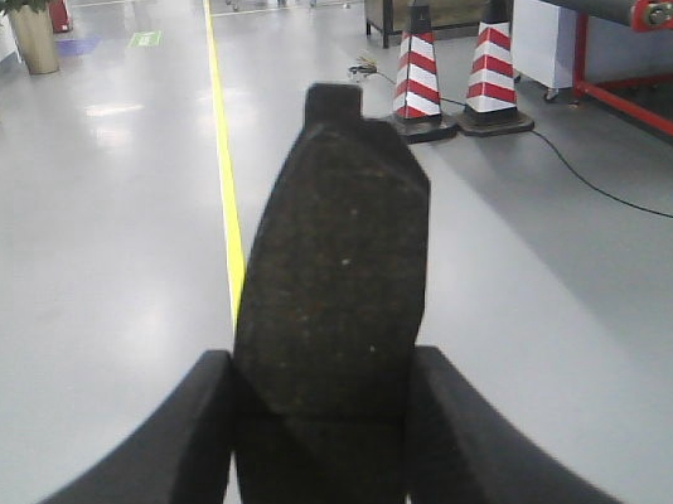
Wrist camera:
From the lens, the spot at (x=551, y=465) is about 9 cm away.
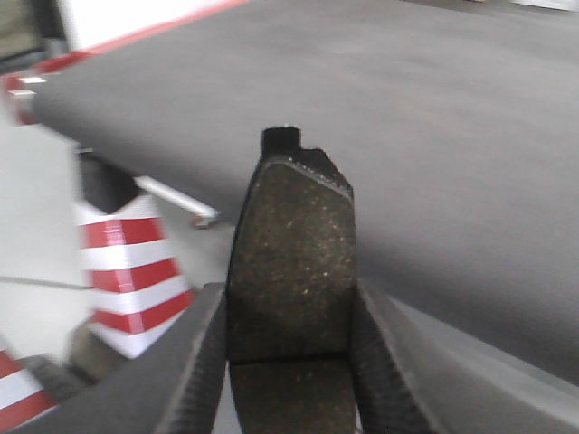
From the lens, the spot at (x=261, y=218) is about 12 cm away.
